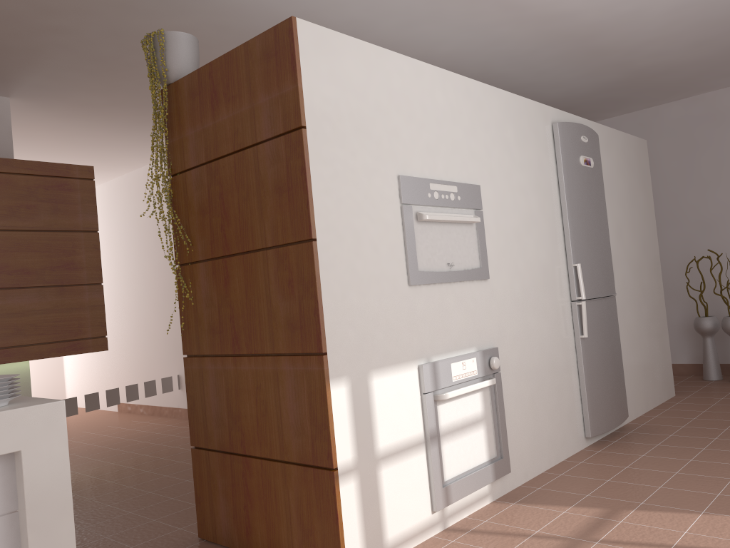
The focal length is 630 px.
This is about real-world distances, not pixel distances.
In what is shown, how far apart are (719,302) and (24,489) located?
18.7 ft

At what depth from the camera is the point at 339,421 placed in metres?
2.22

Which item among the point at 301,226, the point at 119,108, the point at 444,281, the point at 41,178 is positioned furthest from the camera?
the point at 119,108

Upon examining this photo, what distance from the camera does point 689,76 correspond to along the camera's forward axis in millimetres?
5076

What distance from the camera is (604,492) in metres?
2.86

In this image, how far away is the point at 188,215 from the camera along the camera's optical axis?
273 cm

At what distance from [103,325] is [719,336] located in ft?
16.6

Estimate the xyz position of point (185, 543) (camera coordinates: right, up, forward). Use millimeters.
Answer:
(-774, -1161, 2728)

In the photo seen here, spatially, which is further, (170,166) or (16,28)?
(16,28)

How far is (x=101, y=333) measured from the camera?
4.05 m

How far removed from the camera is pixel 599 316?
381 centimetres

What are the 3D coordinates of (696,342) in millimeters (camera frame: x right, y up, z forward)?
(3007, -617, 5729)

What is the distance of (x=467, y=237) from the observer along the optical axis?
2.93 meters

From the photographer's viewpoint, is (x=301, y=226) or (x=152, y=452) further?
(x=152, y=452)

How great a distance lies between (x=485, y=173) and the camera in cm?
311

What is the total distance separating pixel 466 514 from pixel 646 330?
252 centimetres

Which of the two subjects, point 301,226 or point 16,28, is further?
point 16,28

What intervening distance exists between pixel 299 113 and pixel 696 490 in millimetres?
2336

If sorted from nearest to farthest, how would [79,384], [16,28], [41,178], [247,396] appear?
[247,396]
[16,28]
[41,178]
[79,384]

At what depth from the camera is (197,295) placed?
2.70m

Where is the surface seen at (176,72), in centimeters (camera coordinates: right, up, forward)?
(-83, 88, 277)

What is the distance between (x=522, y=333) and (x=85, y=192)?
9.34 feet

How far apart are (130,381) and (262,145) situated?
506 cm
